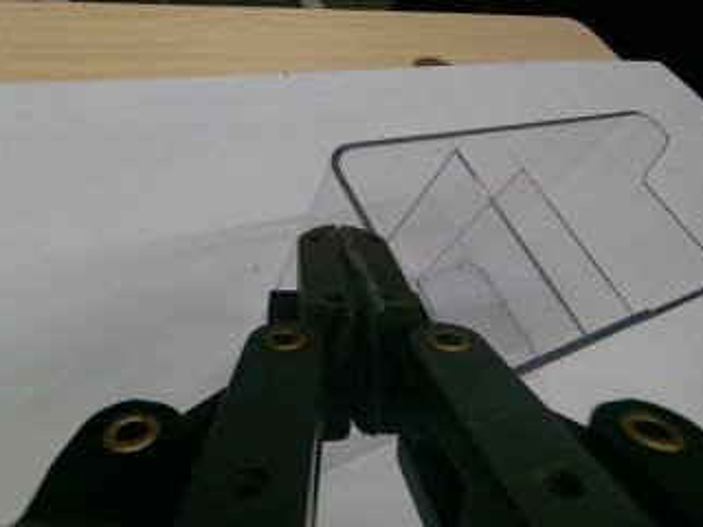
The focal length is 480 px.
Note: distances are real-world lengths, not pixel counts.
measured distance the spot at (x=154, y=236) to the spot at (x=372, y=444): 12.3cm
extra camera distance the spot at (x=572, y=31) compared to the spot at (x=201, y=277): 30.7cm
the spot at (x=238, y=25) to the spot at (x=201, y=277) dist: 21.7cm
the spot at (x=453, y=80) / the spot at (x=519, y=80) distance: 6.2cm
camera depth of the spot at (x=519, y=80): 36.6cm
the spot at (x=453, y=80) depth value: 33.7cm
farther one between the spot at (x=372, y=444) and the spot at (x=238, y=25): the spot at (x=238, y=25)
